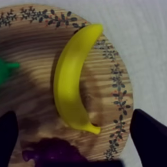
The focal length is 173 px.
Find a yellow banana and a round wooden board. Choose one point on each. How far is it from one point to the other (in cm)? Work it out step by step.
Yellow banana: pixel (72, 85), depth ≈ 23.2 cm
Round wooden board: pixel (119, 80), depth ≈ 26.7 cm
Offset across the image ≈ 7.5 cm
Depth offset = 26.7 - 23.2 = 3.5 cm
Straight-line distance = √(offset across the image² + depth offset²) = √(7.5² + 3.5²) = 8.3 cm
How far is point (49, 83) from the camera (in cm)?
26.0
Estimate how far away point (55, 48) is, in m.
0.254
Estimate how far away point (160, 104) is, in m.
0.290
